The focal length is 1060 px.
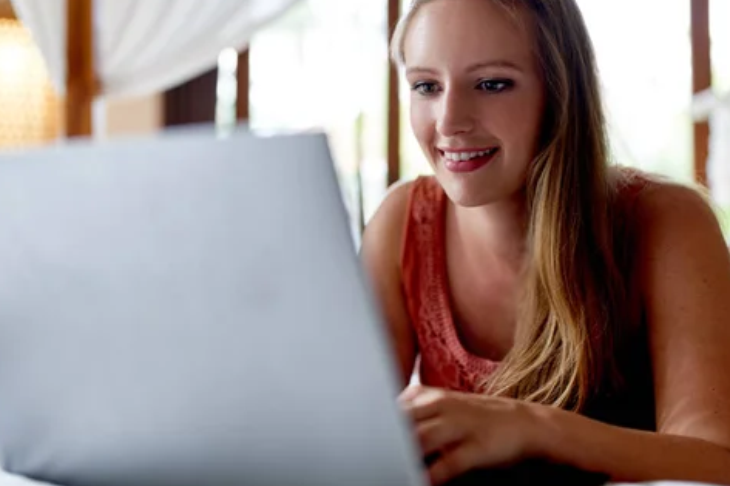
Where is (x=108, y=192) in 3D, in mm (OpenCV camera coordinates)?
(-163, -32, 678)

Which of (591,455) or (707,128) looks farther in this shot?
(707,128)

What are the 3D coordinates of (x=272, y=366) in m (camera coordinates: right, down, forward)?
(-0.06, 0.08, 0.65)

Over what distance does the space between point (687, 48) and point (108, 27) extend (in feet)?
10.0

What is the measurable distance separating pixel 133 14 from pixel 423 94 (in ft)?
8.18

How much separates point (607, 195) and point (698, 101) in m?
3.78

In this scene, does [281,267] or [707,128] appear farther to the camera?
[707,128]

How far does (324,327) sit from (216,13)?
10.7 feet

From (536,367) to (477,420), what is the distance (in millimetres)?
411

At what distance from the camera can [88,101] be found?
3.60 m

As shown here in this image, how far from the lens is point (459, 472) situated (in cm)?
90

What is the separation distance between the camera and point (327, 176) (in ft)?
1.89

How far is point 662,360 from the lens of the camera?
3.95 ft

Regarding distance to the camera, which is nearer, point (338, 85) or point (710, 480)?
point (710, 480)

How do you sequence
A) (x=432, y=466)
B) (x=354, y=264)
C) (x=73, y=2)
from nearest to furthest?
(x=354, y=264) < (x=432, y=466) < (x=73, y=2)

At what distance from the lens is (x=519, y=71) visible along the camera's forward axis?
132cm

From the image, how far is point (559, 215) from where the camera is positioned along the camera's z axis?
133 cm

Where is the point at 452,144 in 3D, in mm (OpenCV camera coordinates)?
(111, -125, 1333)

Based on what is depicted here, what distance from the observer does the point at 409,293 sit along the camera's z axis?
159 centimetres

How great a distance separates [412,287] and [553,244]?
1.06 feet

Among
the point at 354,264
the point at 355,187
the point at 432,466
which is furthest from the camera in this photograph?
the point at 355,187

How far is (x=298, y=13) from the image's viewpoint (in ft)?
17.2

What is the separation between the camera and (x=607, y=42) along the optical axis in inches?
208
